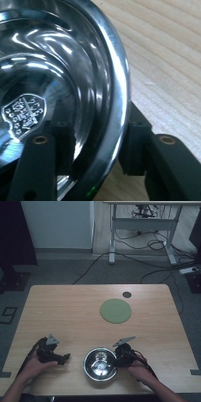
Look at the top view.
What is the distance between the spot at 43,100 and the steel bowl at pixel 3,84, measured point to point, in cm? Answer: It comes to 3.3 cm.
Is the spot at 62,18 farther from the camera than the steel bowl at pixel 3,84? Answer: no
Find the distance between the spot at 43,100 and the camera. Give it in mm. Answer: 107 mm from the camera.
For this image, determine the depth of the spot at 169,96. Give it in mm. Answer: I'd say 117 mm.
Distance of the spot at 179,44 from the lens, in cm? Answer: I'd say 12.8 cm.
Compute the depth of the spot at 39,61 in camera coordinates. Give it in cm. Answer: 11.1 cm or so.
